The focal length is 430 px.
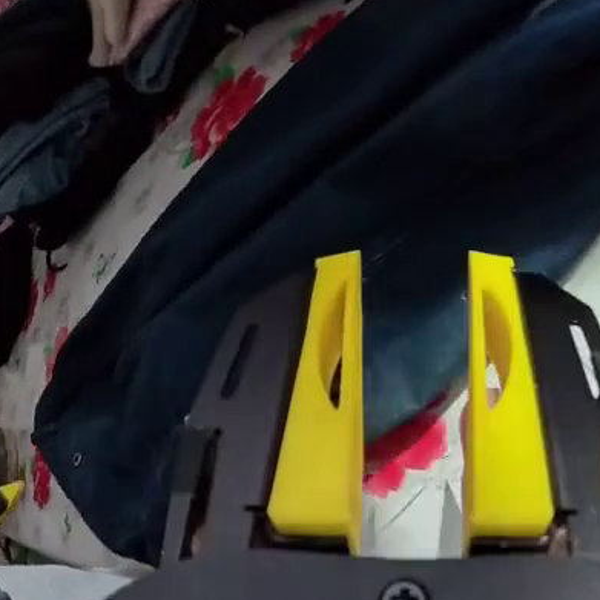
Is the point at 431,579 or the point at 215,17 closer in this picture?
the point at 431,579

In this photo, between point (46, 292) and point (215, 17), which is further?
point (46, 292)

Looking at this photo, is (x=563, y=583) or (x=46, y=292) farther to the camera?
(x=46, y=292)

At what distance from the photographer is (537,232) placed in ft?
0.779

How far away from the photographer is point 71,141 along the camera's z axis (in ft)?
2.292

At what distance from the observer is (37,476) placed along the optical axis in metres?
0.792

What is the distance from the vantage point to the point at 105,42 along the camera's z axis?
59.7 centimetres

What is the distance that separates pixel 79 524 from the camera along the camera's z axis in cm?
61.1

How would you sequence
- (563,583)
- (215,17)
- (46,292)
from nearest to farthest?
(563,583)
(215,17)
(46,292)

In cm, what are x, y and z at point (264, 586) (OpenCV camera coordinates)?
(-0.6, 3.8, 5.1)

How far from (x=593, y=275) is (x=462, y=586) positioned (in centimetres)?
23.9

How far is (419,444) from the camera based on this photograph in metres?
0.277

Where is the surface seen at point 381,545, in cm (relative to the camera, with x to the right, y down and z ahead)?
(4.9, 17.0, 26.9)

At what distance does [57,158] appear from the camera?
70.0 cm

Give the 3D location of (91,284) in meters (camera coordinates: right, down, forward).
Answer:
(-0.374, -0.022, 0.737)

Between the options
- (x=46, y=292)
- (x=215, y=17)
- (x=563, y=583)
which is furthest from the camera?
(x=46, y=292)

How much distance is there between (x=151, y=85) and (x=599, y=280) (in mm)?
656

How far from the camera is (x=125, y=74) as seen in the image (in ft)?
2.079

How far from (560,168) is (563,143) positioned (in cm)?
1.8

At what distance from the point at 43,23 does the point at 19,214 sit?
355 millimetres

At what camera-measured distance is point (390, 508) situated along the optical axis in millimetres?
279

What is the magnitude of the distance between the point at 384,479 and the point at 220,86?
1.843ft

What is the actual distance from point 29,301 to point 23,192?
0.429 m
